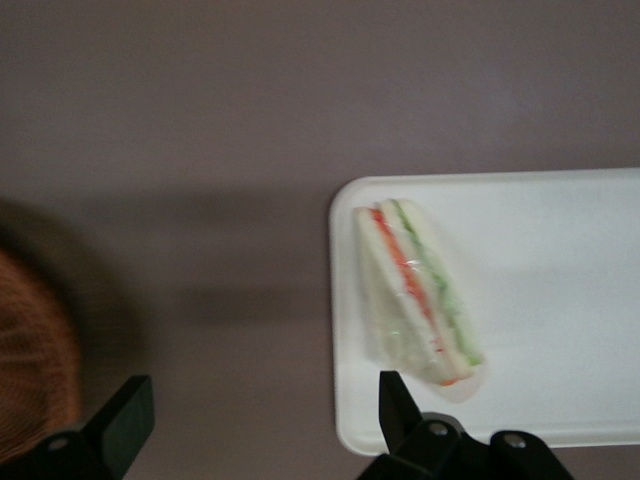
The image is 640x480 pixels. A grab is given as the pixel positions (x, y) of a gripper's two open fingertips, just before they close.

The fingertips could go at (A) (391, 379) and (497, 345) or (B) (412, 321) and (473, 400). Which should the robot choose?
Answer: A

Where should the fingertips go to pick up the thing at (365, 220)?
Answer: [[400, 356], [476, 323]]

